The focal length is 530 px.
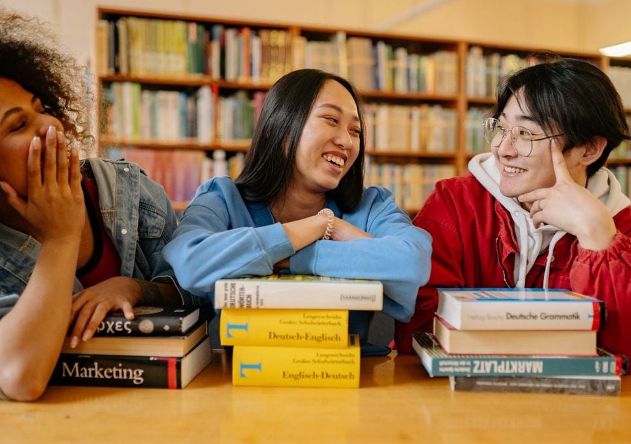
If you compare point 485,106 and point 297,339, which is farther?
point 485,106

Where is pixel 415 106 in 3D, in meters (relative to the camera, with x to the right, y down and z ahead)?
(0.73, -0.84, 3.89)

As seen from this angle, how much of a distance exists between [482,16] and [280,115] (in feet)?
13.9

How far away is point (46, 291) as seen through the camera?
2.95ft

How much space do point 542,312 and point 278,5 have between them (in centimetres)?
396

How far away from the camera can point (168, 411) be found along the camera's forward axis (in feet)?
2.71

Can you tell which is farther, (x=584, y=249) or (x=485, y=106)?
(x=485, y=106)

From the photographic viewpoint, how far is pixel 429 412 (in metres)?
0.83

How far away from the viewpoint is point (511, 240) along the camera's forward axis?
4.11 ft

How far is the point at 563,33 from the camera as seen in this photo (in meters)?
5.04

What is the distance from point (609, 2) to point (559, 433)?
17.7ft

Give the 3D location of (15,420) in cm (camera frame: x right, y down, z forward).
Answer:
(-44, 29, 79)

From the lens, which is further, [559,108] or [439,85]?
[439,85]

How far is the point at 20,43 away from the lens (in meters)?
1.10

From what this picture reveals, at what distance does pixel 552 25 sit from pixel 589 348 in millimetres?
4892

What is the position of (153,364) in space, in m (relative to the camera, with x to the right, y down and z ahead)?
(-0.28, 0.24, 0.91)

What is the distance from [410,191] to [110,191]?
2939 millimetres

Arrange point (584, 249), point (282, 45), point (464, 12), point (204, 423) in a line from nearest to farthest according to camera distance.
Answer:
1. point (204, 423)
2. point (584, 249)
3. point (282, 45)
4. point (464, 12)

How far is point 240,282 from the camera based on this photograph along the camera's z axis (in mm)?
897

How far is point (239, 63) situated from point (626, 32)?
3742 millimetres

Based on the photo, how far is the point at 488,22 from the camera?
16.0ft

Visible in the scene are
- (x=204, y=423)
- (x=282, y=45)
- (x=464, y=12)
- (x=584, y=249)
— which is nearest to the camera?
(x=204, y=423)

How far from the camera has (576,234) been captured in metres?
1.13
